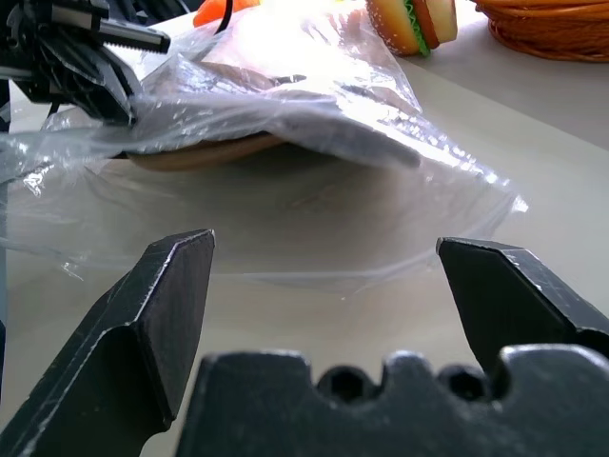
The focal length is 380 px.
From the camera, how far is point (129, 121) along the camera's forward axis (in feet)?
0.608

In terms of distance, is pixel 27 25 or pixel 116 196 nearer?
pixel 27 25

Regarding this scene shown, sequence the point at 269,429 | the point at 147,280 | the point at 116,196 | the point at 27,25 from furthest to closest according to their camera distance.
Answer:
the point at 116,196, the point at 27,25, the point at 147,280, the point at 269,429

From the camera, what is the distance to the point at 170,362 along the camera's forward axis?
0.217 ft

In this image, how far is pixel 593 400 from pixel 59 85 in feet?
0.753

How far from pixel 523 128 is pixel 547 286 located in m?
0.207

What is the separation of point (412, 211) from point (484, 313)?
12.1 cm

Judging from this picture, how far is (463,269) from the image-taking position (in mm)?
87

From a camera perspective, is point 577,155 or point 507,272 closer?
point 507,272

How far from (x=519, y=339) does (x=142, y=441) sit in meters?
0.069

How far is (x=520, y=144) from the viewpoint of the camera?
0.219m

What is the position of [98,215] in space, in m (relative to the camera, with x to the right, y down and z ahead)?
(-0.135, -0.009, 0.249)

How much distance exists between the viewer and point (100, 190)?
0.863 ft

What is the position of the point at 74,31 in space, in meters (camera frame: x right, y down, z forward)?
(-0.113, -0.098, 0.186)

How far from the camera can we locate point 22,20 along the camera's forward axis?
17.8cm

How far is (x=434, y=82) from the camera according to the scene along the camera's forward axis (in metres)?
0.296

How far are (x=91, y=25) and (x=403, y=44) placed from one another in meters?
0.259

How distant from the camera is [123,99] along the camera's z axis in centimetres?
18.3

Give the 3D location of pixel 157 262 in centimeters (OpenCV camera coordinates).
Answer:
(-2.7, 0.6, 7.0)

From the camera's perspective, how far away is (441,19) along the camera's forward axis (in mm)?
332

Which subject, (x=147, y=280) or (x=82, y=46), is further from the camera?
(x=82, y=46)

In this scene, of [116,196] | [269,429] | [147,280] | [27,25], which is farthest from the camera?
[116,196]

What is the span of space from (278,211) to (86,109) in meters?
0.112
